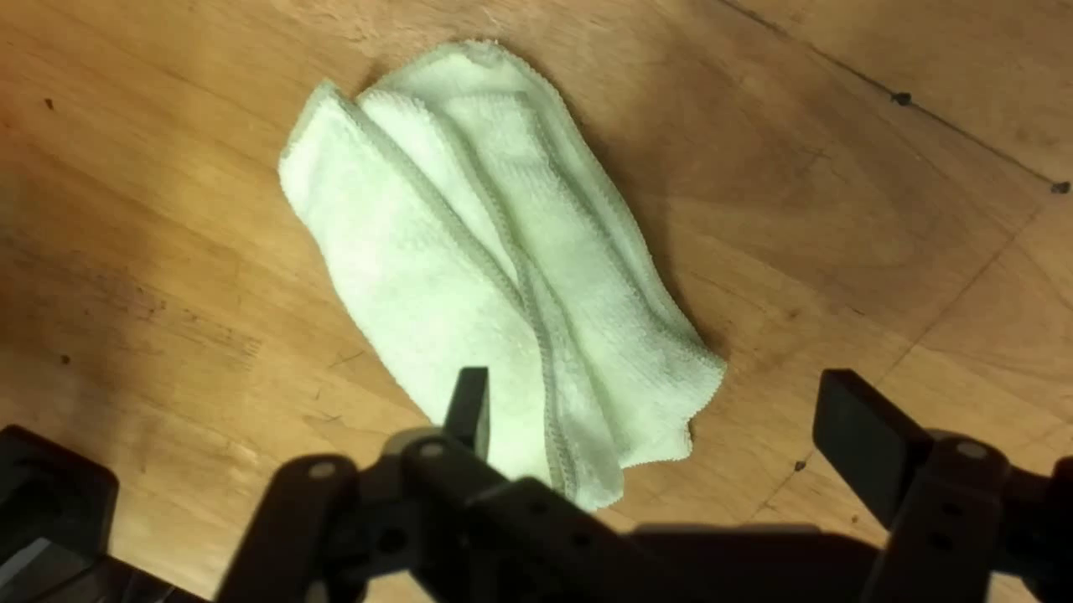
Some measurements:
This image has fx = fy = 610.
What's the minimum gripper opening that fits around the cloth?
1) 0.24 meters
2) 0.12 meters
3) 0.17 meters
2
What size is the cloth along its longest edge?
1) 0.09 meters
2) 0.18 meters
2
